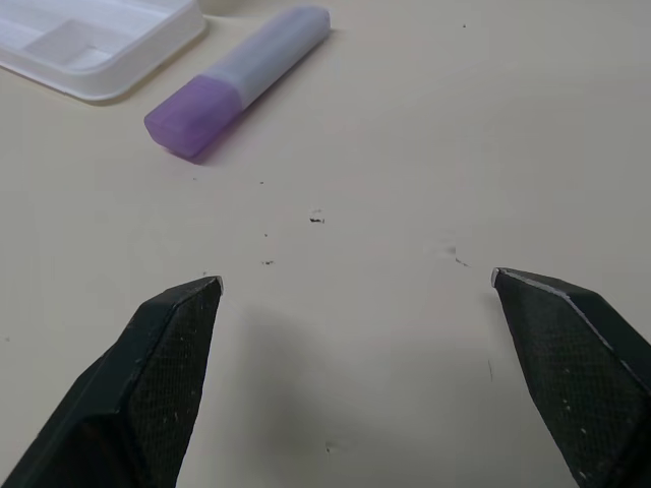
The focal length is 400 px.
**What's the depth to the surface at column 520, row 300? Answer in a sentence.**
From the lens, the surface at column 520, row 300 is about 9.1 cm away.

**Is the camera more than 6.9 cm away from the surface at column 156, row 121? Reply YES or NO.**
YES

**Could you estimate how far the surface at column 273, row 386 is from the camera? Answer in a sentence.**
The camera is separated from the surface at column 273, row 386 by 10.7 cm.

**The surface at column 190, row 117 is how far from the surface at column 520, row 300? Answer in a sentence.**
The estimated distance from the surface at column 190, row 117 to the surface at column 520, row 300 is 13.8 cm.

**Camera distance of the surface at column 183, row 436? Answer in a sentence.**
In this image, the depth of the surface at column 183, row 436 is roughly 7.5 cm.

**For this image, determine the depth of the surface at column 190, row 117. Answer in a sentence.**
Looking through the camera, the surface at column 190, row 117 is about 16.3 cm away.

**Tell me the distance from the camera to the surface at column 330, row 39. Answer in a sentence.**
The camera depth at the surface at column 330, row 39 is 21.0 cm.

